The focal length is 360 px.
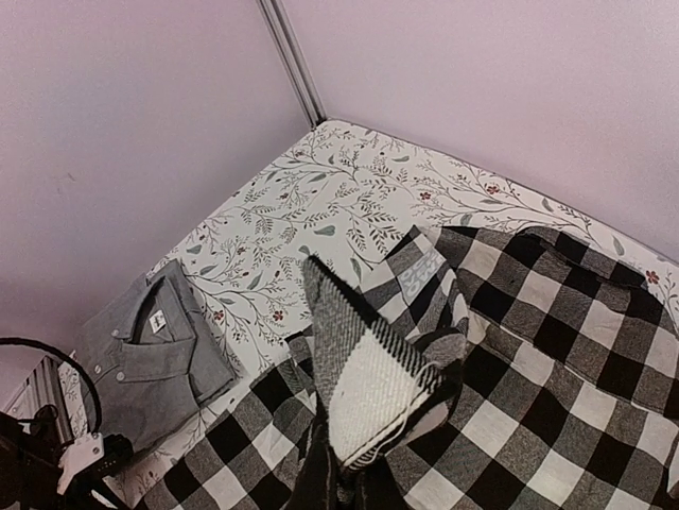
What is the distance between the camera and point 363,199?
1.667 ft

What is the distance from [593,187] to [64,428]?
820mm

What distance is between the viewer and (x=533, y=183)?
43.8 cm

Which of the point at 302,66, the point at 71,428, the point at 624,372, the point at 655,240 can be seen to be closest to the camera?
the point at 624,372

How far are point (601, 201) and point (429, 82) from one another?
27.7 centimetres

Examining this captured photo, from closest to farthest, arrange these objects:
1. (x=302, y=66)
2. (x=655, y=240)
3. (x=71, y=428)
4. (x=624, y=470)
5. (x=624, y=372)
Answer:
1. (x=624, y=470)
2. (x=624, y=372)
3. (x=655, y=240)
4. (x=71, y=428)
5. (x=302, y=66)

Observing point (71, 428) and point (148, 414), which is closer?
point (148, 414)

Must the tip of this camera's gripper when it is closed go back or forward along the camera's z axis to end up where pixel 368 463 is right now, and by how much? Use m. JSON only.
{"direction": "back", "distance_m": 0.024}

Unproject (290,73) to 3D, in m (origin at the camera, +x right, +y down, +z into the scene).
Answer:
(-0.099, -0.344, 0.633)

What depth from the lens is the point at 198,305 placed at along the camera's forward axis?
18.73 inches

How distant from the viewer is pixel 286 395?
1.144ft

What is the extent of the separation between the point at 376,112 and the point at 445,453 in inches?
20.39

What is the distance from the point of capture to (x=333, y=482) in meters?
0.07

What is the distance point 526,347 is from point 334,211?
1.023ft

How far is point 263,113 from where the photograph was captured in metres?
0.64

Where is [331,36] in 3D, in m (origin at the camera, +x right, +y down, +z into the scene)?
(-0.016, -0.349, 0.513)

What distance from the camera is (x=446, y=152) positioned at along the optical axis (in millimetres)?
529

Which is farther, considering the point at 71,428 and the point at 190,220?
the point at 190,220

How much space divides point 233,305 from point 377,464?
0.42 metres

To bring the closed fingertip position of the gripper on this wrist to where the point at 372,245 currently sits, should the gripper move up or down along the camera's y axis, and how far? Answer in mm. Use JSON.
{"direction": "up", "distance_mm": 61}

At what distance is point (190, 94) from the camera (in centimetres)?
52.2

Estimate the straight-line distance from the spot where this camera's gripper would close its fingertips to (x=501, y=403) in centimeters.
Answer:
25.8

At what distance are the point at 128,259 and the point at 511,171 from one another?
0.64 m

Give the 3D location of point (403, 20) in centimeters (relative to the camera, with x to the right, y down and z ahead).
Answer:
(8.0, -30.0, 39.7)

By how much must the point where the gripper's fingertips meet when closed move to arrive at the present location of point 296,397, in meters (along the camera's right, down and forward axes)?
(-0.047, 0.095, 0.254)

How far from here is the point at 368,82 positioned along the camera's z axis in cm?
53.9

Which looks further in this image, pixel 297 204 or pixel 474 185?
pixel 297 204
